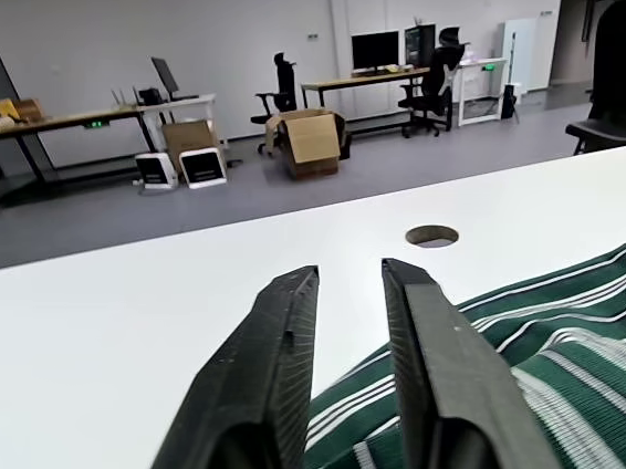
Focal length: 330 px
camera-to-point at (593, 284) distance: 233 millimetres
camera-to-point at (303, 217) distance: 432 millimetres
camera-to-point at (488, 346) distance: 58 millimetres
